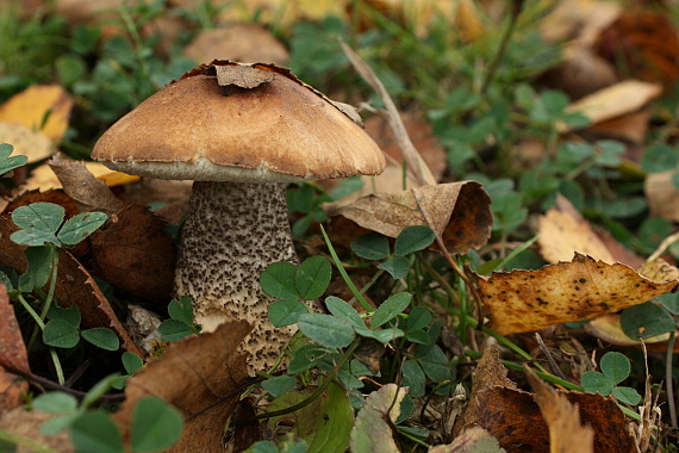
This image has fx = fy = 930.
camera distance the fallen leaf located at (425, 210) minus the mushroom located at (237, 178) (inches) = 2.1
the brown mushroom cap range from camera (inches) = 10.5
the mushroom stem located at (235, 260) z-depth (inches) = 12.2
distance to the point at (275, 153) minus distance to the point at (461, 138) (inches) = -6.6
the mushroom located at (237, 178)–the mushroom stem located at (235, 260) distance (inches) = 1.9
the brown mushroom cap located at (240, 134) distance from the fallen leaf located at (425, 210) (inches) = 3.3
